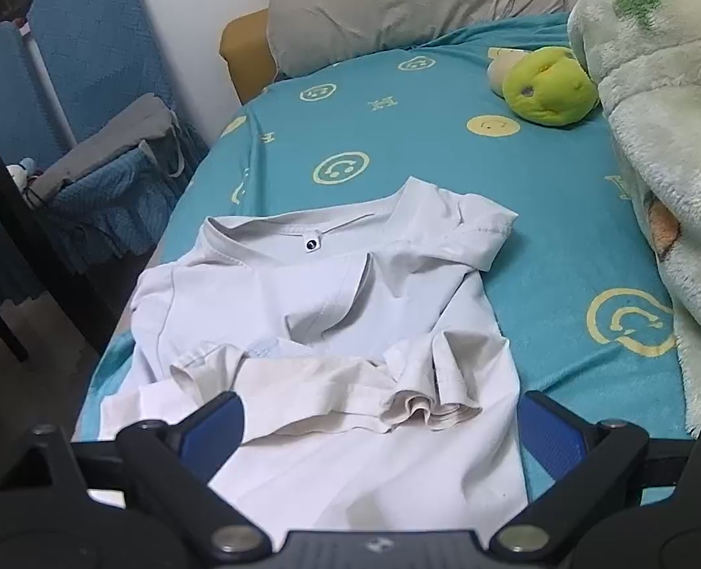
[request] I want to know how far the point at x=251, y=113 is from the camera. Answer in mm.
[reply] Close to 885 mm.
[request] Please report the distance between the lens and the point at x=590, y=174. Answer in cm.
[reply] Maybe 45.8 cm.
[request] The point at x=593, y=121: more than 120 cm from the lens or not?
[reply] no
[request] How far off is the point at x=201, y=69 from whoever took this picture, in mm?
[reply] 1218 mm or so.
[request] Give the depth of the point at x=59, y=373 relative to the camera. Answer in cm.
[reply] The point at x=59, y=373 sits about 116.1 cm away.
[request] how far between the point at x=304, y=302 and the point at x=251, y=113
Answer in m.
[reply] Close to 0.637 m.
